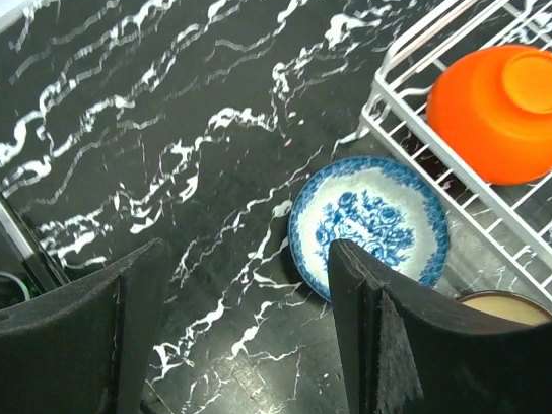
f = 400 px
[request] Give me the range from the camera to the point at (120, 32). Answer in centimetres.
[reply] 40.8cm
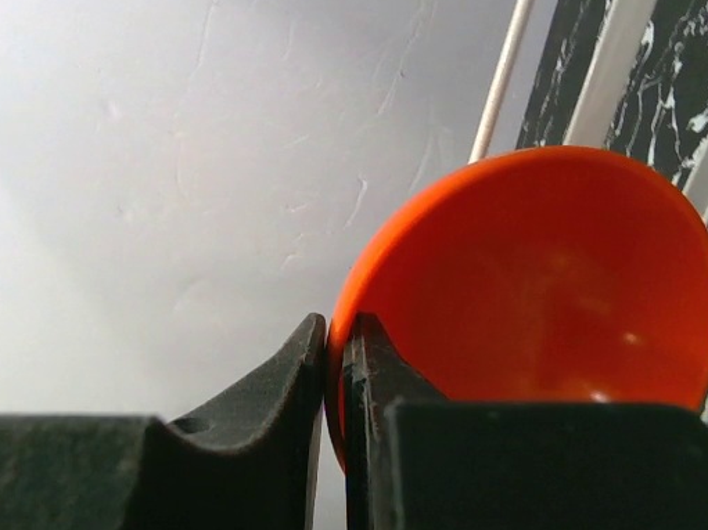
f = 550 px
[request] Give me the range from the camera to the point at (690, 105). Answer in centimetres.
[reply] 29.3cm
